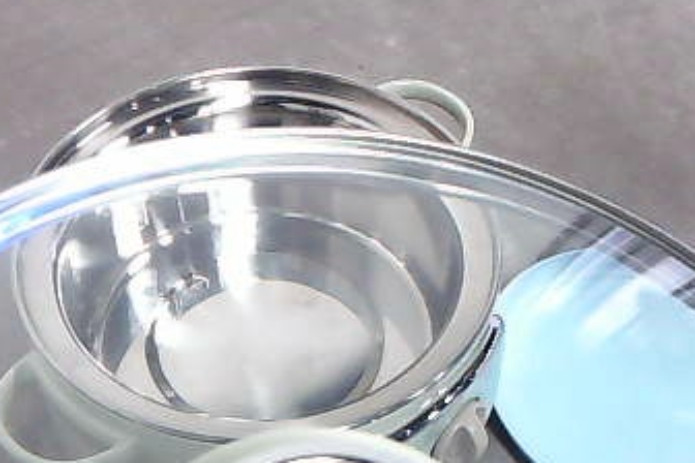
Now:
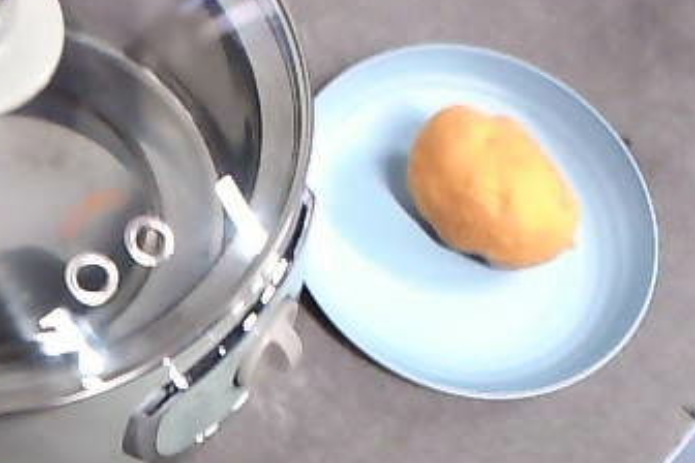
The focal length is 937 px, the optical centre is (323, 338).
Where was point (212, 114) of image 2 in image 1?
[424, 270]
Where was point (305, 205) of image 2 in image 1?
[495, 329]
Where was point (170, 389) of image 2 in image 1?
hidden
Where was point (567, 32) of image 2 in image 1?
out of view
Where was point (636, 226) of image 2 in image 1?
out of view
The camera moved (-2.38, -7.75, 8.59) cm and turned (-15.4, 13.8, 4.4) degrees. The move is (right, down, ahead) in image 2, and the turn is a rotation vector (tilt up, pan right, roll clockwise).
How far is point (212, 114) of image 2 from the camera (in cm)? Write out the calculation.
In image 1: (424, 270)
Lens distortion: small
With the camera's turn undone = (424, 270) rotated by (15.4, -13.8, -4.4) degrees = (179, 4)
Shift in y = 4 − 114 = -110 px
Pixels from centre = 4 − 338 = -334 px
Depth = (focal length × move down − pixels from centre × move ahead) / shift = (937 × (-7.75) − (-334) × 8.59) / (-110) = (-7261.75 − (-2869.06)) / (-110) = -4392.69 / (-110) = 39.9 cm
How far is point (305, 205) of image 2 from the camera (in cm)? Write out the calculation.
In image 1: (495, 329)
Lens distortion: small
With the camera's turn undone = (495, 329) rotated by (15.4, -13.8, -4.4) degrees = (257, 66)
Shift in y = 66 − 205 = -139 px
Pixels from centre = 66 − 338 = -272 px
Depth = (focal length × move down − pixels from centre × move ahead) / shift = (937 × (-7.75) − (-272) × 8.59) / (-139) = (-7261.75 − (-2336.48)) / (-139) = -4925.27 / (-139) = 35.4 cm
